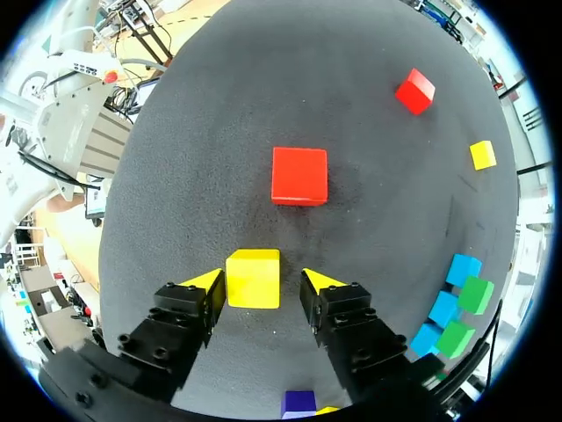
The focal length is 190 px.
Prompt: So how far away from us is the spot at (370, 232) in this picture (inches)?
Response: ~4.6 in.

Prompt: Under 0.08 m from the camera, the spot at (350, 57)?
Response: Nope.

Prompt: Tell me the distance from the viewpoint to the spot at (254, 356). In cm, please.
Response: ~11.8 cm.

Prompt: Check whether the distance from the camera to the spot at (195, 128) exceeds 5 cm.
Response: Yep.

